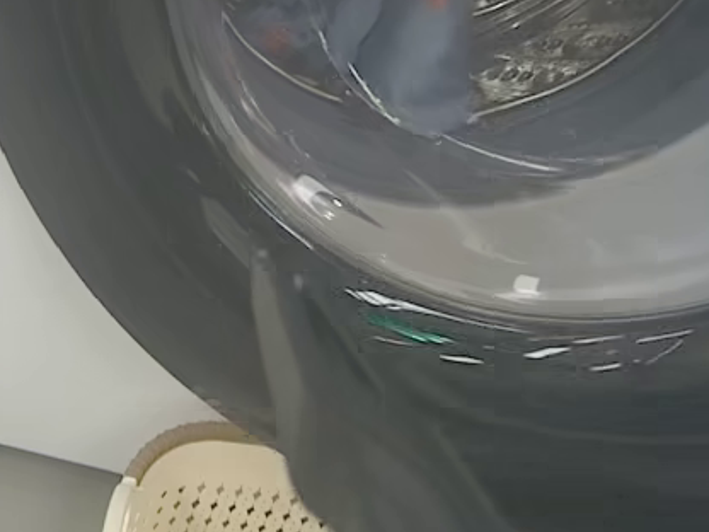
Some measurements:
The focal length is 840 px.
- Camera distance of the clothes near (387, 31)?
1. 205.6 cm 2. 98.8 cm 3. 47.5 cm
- 3. 47.5 cm
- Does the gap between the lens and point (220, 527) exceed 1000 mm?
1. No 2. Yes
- 1. No
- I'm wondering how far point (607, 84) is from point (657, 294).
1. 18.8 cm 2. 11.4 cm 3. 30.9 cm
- 2. 11.4 cm
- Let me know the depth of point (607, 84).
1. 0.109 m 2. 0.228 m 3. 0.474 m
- 3. 0.474 m
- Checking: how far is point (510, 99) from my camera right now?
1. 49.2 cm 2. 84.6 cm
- 1. 49.2 cm
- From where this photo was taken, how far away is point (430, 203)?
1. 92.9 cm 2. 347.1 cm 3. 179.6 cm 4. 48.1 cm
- 4. 48.1 cm
